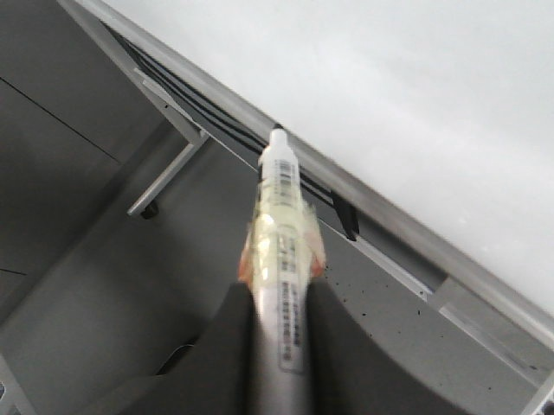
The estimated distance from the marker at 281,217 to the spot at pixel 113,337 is 123.5 centimeters.
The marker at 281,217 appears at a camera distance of 11.8 centimeters.
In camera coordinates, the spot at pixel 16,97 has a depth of 85.8 centimeters.
